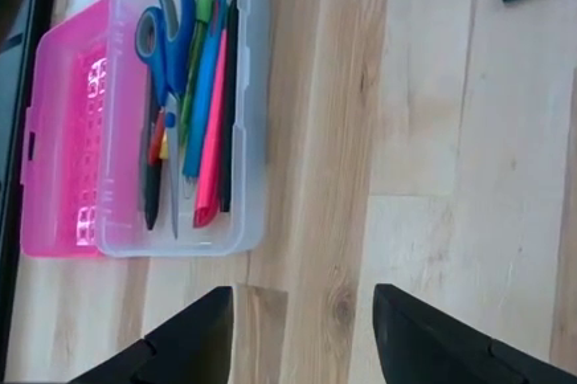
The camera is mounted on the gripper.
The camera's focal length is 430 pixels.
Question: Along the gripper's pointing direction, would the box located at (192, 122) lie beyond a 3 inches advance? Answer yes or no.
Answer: yes

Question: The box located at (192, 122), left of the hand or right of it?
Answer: left

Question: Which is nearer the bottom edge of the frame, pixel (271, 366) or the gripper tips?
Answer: pixel (271, 366)

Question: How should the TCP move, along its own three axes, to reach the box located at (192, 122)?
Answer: 2.4 inches left, 1.0 inches up, 7.9 inches forward

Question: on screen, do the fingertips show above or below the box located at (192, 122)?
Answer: below

